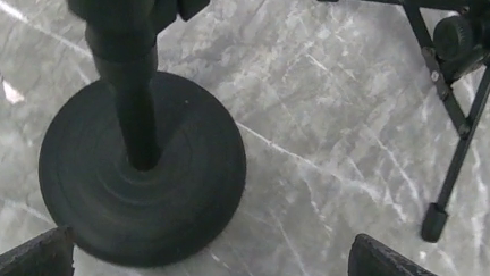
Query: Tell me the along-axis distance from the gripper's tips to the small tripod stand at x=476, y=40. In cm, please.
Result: 13.0cm
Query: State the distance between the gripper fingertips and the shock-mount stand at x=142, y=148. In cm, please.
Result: 10.5cm
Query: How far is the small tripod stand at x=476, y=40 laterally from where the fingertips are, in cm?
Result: 12.8cm right
